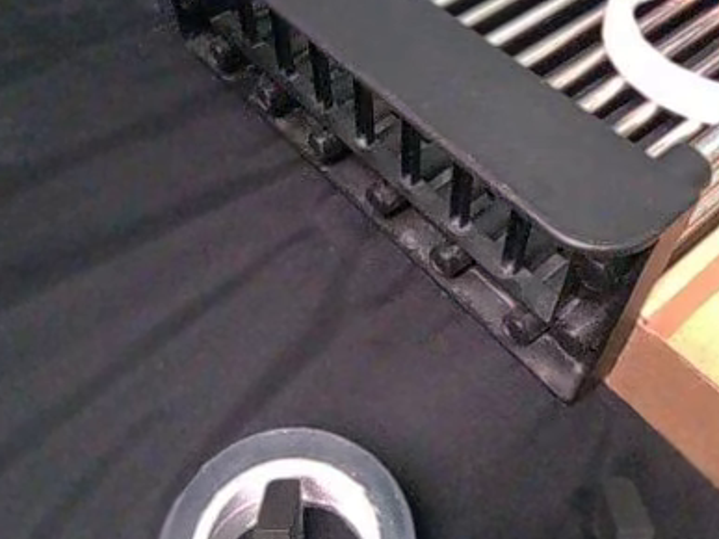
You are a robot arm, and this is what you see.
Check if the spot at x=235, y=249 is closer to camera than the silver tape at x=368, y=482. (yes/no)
no
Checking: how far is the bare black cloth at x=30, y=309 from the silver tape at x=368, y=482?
about 5.1in
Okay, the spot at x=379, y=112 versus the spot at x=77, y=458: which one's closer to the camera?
the spot at x=77, y=458
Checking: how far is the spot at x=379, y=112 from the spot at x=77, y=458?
about 5.8in
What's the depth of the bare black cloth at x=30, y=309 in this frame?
about 9.4in
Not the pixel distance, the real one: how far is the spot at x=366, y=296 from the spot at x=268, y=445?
about 2.6in
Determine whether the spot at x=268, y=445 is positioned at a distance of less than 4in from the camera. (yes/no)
no
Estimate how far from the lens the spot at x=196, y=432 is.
about 8.3in
